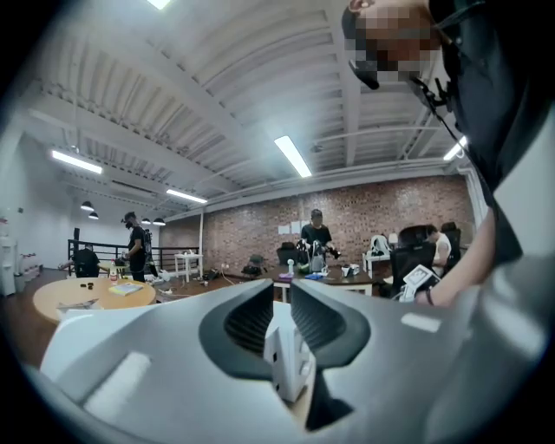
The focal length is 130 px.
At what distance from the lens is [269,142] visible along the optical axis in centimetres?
223.1

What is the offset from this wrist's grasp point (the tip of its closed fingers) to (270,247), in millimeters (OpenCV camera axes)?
(-208, 751, 3276)

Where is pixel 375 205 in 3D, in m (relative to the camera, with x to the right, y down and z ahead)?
(2.210, -0.254, 2.608)

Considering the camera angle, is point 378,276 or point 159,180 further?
point 159,180

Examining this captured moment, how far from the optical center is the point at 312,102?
1425mm

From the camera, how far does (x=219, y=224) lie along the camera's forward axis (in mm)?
4257

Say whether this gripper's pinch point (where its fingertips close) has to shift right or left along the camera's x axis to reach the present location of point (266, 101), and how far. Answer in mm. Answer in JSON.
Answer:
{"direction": "left", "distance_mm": 166}

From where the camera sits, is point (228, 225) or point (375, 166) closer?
point (375, 166)

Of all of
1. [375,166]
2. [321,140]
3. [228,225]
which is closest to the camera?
[321,140]

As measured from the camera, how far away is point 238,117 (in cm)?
162.8

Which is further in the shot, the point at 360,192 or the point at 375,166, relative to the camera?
the point at 360,192

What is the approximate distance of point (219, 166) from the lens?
2.884 meters

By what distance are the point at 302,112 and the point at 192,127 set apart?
174.5 cm

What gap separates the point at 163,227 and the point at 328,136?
608.7cm

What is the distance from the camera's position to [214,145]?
2.148 metres

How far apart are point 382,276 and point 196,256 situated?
4769 mm

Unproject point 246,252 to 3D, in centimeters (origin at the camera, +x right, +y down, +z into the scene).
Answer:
(-91.9, 103.2, 364.4)

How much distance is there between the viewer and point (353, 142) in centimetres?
188.3

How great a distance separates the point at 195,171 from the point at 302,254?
2821 millimetres

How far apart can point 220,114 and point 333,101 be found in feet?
5.005

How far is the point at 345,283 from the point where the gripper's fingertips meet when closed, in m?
1.181

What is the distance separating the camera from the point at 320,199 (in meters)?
3.123

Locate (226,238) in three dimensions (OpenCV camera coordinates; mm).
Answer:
(-1671, 678, 4032)

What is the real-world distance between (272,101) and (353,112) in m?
1.099

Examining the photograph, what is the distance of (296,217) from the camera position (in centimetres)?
327.3

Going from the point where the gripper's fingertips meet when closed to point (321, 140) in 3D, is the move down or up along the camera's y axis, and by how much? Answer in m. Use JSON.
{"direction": "up", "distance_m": 1.179}

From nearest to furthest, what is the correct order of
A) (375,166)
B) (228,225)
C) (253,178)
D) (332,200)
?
(375,166) → (332,200) → (253,178) → (228,225)
